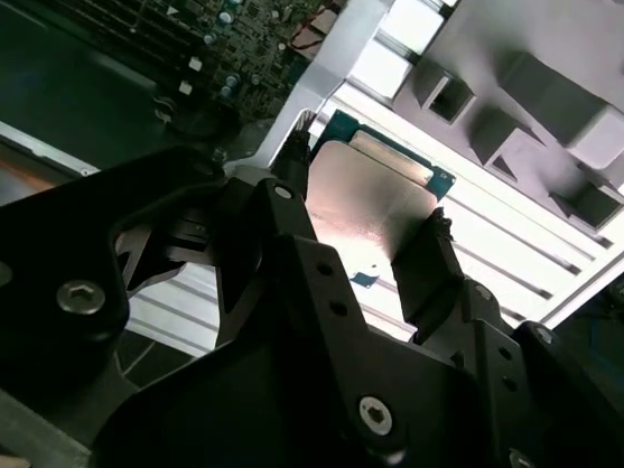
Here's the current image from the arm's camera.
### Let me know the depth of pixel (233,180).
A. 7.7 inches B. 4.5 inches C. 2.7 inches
B. 4.5 inches

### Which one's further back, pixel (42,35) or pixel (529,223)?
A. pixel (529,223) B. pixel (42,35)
A. pixel (529,223)

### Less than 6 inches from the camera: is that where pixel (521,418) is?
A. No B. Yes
B. Yes

